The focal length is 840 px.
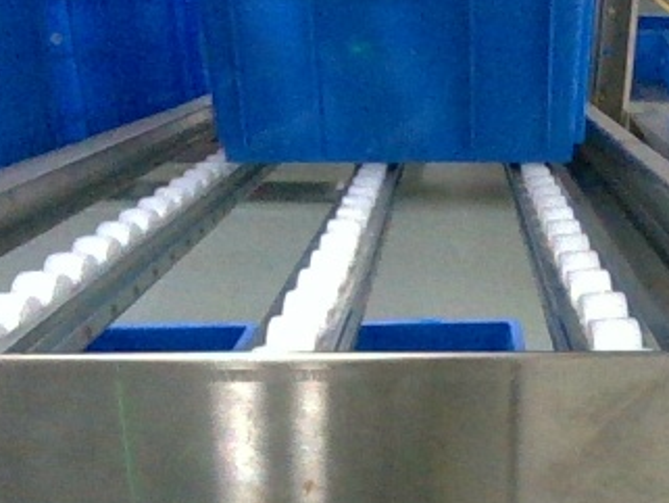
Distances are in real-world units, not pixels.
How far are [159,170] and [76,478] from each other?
545mm

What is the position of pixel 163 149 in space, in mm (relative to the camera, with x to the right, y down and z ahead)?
(-159, -95, 849)

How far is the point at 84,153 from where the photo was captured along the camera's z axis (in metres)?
0.70

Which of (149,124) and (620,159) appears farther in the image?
(149,124)

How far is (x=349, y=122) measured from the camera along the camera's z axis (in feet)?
2.47

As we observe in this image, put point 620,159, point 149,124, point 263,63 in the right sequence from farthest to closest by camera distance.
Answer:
point 149,124
point 263,63
point 620,159

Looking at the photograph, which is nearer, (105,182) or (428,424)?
(428,424)

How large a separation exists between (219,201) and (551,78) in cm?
29.4

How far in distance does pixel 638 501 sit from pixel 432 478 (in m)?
0.07

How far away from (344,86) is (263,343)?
0.40 metres

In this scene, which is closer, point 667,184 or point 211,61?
point 667,184

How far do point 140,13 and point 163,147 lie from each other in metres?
0.18

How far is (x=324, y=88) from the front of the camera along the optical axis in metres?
0.75

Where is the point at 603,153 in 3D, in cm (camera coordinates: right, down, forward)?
(23.1, -8.5, 71.2)

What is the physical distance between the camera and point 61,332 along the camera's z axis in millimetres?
450

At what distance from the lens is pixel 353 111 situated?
74.8 cm

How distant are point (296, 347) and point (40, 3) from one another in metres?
0.52

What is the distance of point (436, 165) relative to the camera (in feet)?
2.46

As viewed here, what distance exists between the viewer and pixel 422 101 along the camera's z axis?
734 mm

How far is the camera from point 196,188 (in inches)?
27.94

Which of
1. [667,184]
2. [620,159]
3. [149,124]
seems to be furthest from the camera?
[149,124]

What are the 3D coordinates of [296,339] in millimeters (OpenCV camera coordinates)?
(-16, 40, 382)

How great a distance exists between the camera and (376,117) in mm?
747
